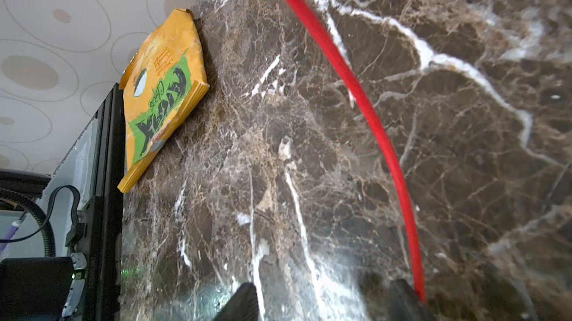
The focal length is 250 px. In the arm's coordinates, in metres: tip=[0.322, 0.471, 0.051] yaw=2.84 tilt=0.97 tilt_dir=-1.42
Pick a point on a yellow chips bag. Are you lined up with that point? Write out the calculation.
Yellow chips bag: pixel (164, 86)
Going straight down, the gripper lands at: (356, 285)
Error right in the image ≈ -0.224 m
Error up in the image ≈ 0.185 m
Image right, in the arm's axes = (cos(yaw), sin(yaw)) = (cos(2.84), sin(2.84)) = (-0.955, 0.297)
Image up, in the arm's axes = (-sin(yaw), cos(yaw)) = (-0.297, -0.955)
Move = error right × image right + error up × image up = -0.224 × (-0.955, 0.297) + 0.185 × (-0.297, -0.955) = (0.159, -0.243) m
Goal = tip + move = (0.322, 0.471) + (0.159, -0.243) = (0.481, 0.228) m
Distance to move = √(0.159² + (-0.243)²) = 0.290 m
Lined up (within 0.02 m)? 0.290 ≥ 0.02, so no
